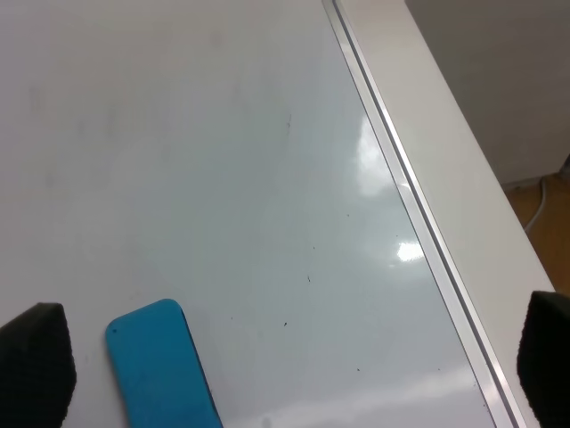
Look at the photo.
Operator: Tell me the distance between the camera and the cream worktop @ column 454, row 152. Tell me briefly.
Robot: 43.5 centimetres from the camera.
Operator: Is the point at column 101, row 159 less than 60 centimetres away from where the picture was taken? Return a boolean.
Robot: True
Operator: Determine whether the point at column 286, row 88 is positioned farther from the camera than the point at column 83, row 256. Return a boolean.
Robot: True
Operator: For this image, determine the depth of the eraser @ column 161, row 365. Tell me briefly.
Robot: I'd say 34.2 centimetres.
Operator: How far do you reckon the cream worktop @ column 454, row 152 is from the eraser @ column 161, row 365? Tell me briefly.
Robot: 27.6 centimetres
